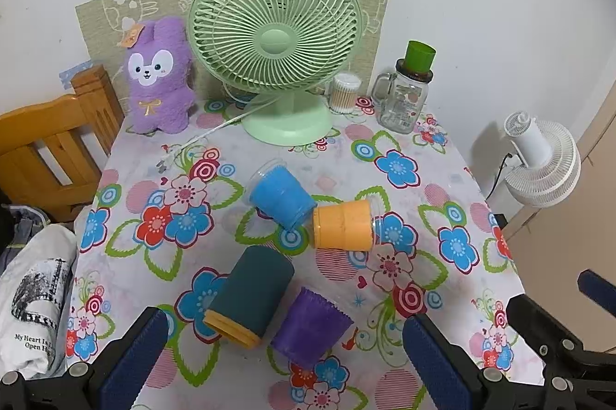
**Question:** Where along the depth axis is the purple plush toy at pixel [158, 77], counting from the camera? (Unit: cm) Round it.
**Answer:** 41 centimeters.

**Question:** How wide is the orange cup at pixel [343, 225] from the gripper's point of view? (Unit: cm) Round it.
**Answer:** 7 centimeters.

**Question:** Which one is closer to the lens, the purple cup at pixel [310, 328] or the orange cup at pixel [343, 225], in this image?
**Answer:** The purple cup.

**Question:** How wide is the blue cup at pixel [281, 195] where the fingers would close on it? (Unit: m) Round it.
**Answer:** 0.08 meters.

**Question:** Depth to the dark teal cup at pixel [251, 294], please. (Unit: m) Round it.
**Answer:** 0.29 meters.

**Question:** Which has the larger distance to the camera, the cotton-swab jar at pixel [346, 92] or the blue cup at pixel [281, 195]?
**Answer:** The cotton-swab jar.

